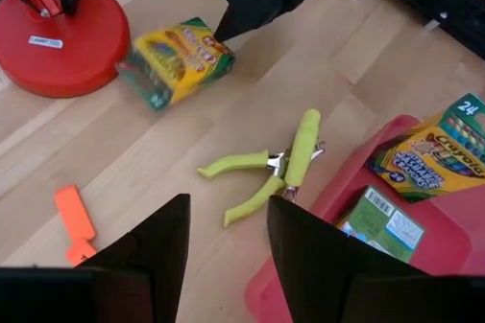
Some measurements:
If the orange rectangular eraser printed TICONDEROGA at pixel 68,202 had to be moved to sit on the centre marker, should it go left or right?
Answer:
Right.
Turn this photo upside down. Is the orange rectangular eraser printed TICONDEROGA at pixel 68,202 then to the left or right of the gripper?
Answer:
Right.
